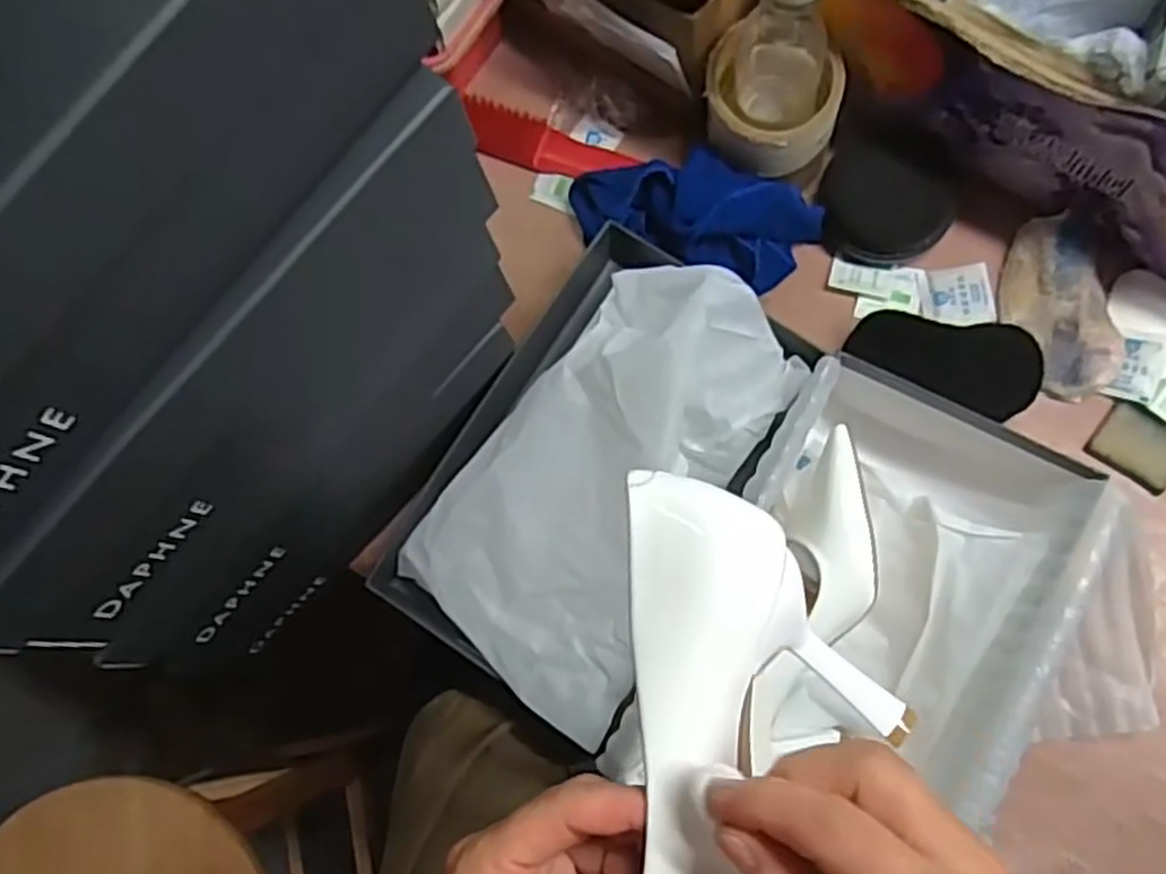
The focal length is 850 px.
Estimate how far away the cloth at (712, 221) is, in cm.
60.4
